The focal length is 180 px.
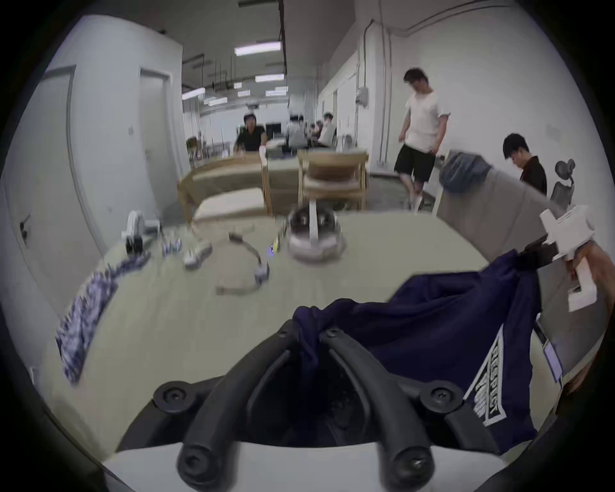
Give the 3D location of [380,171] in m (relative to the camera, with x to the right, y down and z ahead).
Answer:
(1.487, -1.554, 3.360)

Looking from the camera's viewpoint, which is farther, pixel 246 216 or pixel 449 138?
pixel 449 138

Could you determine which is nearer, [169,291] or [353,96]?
[169,291]

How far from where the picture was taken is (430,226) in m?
0.79

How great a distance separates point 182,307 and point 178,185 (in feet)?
2.54

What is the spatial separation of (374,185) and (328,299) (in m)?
3.03

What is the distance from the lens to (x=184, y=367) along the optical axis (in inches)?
11.17

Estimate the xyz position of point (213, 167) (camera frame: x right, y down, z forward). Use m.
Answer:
(-0.706, -0.597, 1.173)

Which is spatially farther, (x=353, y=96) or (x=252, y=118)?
(x=353, y=96)

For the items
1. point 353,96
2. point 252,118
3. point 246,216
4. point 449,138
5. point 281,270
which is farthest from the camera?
point 353,96

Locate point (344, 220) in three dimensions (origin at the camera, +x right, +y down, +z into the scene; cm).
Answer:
(16.7, -12.0, 81.9)

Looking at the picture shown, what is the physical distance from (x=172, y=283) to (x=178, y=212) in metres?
2.52

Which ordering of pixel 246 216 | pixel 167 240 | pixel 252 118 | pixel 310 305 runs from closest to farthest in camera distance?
pixel 310 305, pixel 167 240, pixel 246 216, pixel 252 118

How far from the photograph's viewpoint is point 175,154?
7.878ft

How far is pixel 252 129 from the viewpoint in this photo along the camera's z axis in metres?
2.52

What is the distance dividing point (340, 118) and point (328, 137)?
1.36 metres

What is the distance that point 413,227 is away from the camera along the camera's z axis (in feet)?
2.55

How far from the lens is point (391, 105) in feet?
8.47

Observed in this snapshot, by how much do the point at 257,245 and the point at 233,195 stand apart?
751mm

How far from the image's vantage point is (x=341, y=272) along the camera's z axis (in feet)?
1.77

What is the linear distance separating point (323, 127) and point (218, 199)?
12.149ft

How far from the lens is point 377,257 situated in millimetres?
595

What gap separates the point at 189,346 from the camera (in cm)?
33.0
